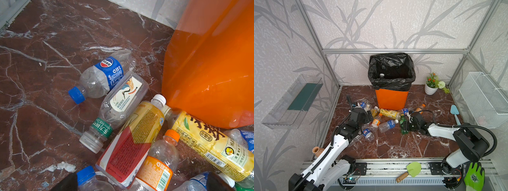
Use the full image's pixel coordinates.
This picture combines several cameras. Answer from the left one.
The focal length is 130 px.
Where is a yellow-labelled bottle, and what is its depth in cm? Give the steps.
Location: (216, 147)
Edges: (202, 156), (220, 132)
Span in pixels = √((220 − 202)² + (156 − 132)²) = 30 px
Physical span ≈ 6.1 cm
Depth = focal length × physical span ÷ span in pixels = 130 × 6.1 ÷ 30 = 26.4 cm
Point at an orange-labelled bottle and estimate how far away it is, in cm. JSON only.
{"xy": [155, 172], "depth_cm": 21.9}
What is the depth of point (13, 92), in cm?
25.4
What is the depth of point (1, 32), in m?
0.291
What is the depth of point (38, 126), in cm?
24.5
